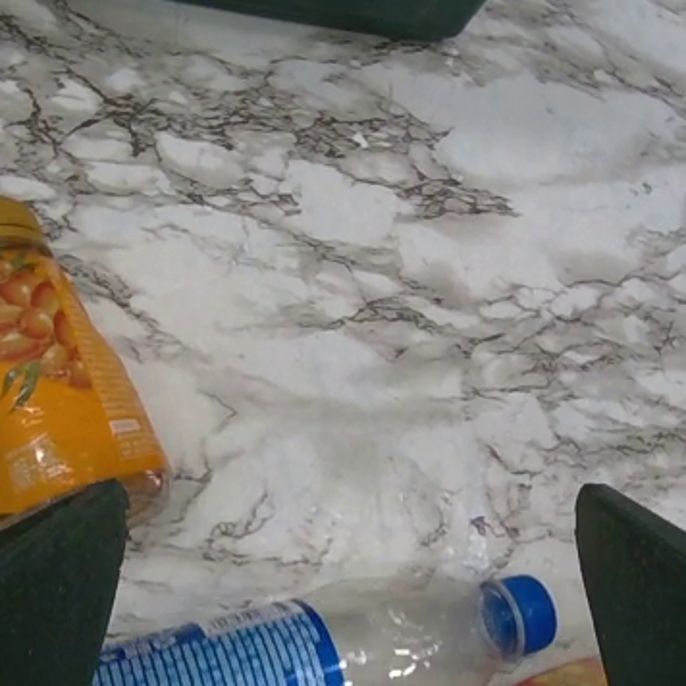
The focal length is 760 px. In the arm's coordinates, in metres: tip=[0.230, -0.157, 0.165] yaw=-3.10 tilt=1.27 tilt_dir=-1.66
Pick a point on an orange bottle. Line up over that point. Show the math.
Orange bottle: pixel (45, 417)
Going straight down, the gripper lands at: (198, 592)
Gap right in the image ≈ -0.059 m
Gap up in the image ≈ 0.039 m
Image right, in the arm's axes = (cos(yaw), sin(yaw)) = (cos(-3.10), sin(-3.10)) = (-0.999, -0.042)
Image up, in the arm's axes = (-sin(yaw), cos(yaw)) = (0.042, -0.999)
Move = gap right * image right + gap up * image up = -0.059 * (-0.999, -0.042) + 0.039 * (0.042, -0.999) = (0.061, -0.036) m
Target = tip + move = (0.230, -0.157) + (0.061, -0.036) = (0.291, -0.193) m
Distance to move = sqrt(0.061^2 + (-0.036)^2) = 0.071 m
Lined up already (within 0.02 m)? 0.071 >= 0.02, so no
